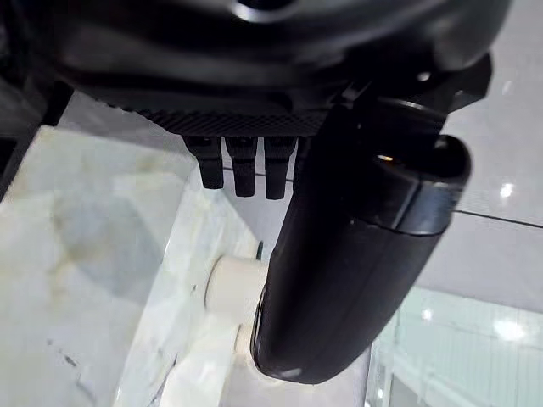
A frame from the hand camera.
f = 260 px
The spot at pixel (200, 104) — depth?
58 mm
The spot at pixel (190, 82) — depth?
50 mm
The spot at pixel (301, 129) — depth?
80 mm
